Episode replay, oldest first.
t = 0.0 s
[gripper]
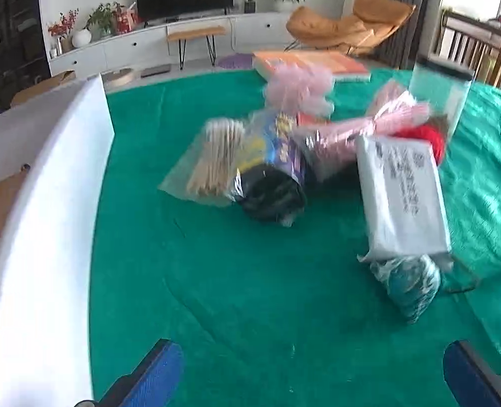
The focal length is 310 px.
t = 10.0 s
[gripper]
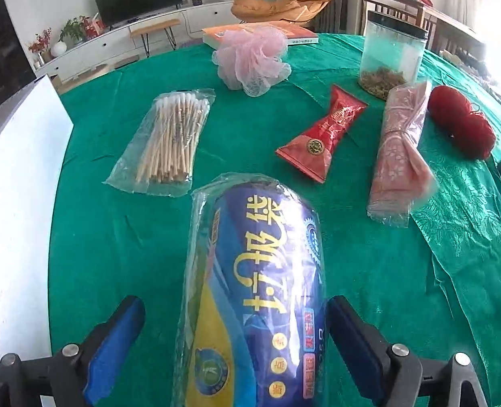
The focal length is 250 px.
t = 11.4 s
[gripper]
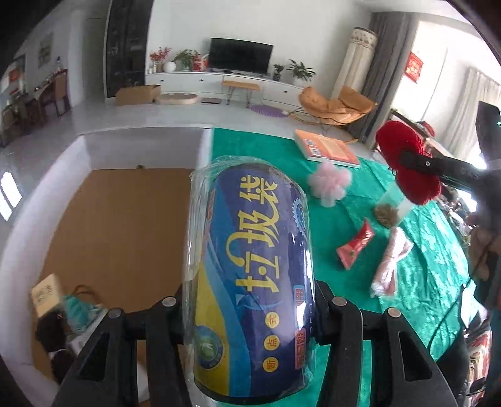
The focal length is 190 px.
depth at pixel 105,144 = 29.9 centimeters
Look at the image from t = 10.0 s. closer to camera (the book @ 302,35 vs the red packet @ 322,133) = the red packet
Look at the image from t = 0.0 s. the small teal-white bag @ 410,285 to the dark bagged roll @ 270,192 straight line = 13.2 centimeters
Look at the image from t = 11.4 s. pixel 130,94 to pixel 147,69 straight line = 48.1 centimeters
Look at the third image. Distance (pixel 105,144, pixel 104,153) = 2.4 centimeters
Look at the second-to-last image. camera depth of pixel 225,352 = 7.0 centimeters
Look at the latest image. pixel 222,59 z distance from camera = 202.5 centimeters
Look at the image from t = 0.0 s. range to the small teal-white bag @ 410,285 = 17.9 centimeters
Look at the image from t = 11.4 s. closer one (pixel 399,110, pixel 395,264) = pixel 395,264
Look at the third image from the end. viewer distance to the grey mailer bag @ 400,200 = 21.6 centimeters
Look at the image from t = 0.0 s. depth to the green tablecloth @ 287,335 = 18.4 centimeters
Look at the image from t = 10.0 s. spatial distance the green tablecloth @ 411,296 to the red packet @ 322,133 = 13.9 centimeters
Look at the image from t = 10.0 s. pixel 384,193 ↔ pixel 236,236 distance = 11.6 centimeters
